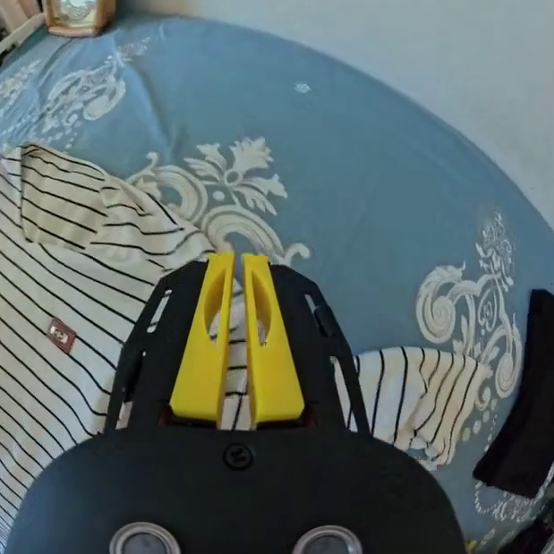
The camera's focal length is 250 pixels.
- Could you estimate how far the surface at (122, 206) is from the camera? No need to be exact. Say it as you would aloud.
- twenty-nine centimetres
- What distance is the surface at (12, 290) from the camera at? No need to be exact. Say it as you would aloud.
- twenty-three centimetres
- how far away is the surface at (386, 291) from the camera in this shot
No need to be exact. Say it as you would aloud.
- thirty-two centimetres
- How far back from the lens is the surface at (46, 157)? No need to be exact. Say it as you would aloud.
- twenty-nine centimetres
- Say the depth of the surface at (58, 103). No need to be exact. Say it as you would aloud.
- thirty-three centimetres
